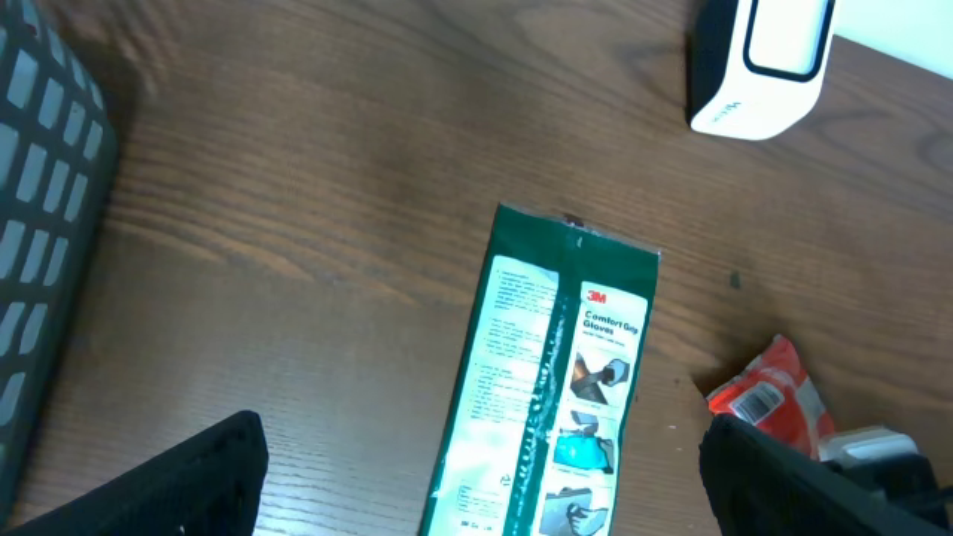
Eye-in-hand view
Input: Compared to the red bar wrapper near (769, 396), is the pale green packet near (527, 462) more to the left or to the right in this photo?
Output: left
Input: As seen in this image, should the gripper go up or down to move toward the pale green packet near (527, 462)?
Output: down
